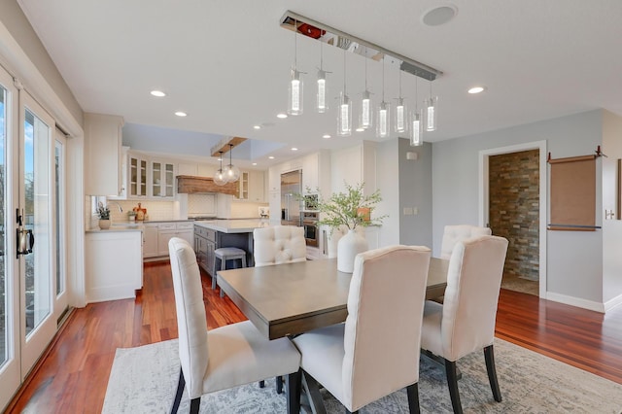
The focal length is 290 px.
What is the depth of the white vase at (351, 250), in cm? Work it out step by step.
Edges: (350, 229), (350, 273)
Real size ≈ 31.2 cm
Size in pixels = 273 - 229 = 44 px
Distance = focal length · real size / size in pixels = 290 · 31.2 / 44 = 205.6 cm
